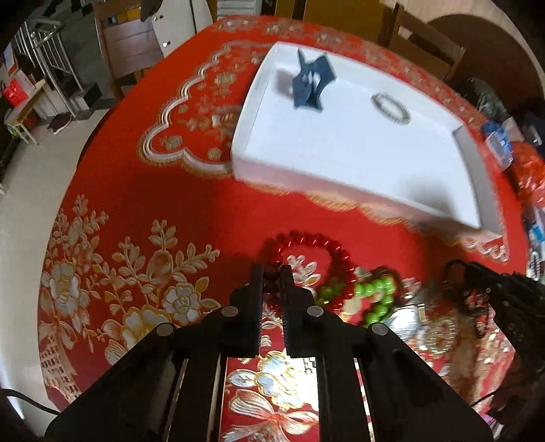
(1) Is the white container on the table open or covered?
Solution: Open at the top
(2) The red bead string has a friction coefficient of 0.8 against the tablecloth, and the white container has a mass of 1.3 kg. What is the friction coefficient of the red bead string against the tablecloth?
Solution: 0.8
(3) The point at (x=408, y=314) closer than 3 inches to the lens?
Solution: no
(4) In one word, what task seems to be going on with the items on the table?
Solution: Sorting
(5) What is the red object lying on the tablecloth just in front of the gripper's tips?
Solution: It is a string of red beads.
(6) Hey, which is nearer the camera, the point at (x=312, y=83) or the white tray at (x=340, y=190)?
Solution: the white tray
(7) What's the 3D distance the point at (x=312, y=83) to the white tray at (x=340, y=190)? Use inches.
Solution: 4.6 inches
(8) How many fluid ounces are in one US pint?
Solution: 16 fluid ounces
